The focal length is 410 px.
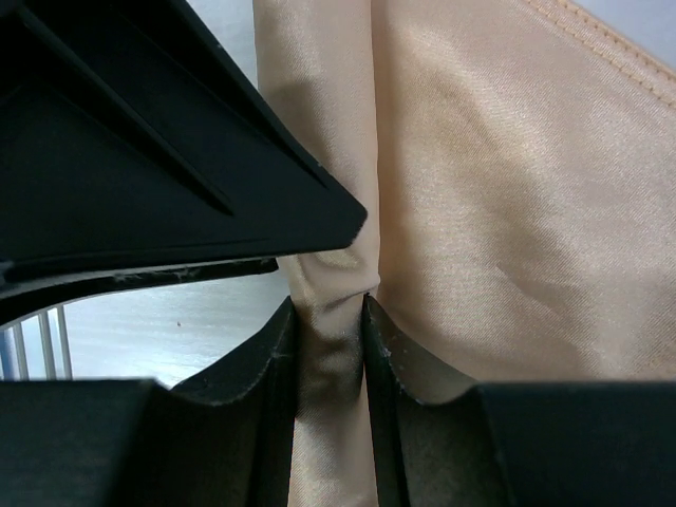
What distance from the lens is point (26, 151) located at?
0.238 ft

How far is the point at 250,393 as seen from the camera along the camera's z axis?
0.081 metres

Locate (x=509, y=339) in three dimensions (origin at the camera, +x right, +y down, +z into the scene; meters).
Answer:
(0.056, 0.027, 0.132)

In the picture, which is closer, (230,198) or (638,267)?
(230,198)

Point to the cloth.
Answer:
(507, 211)

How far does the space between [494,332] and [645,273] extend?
4.5cm

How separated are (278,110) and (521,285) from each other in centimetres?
9.3

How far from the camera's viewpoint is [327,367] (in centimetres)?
13.3

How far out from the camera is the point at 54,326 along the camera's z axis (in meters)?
0.244

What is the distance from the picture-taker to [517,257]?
0.128 metres

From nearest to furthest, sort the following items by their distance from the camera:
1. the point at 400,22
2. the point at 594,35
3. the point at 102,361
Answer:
the point at 594,35, the point at 400,22, the point at 102,361

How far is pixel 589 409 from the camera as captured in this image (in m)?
0.033

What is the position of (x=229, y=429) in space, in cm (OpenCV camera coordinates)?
(-1.7, 2.8, 6.5)

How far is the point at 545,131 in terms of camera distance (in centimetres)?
12.1

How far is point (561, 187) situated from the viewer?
12.1 cm

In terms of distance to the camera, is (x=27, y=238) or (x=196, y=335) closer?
(x=27, y=238)

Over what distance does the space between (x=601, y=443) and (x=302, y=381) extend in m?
0.112

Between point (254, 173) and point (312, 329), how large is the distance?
57 millimetres
